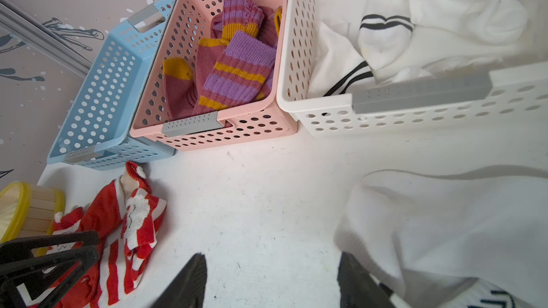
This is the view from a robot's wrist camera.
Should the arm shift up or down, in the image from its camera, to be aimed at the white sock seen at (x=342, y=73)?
up
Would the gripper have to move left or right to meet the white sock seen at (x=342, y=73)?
right
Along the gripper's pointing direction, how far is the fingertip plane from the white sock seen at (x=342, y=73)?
20.1 cm
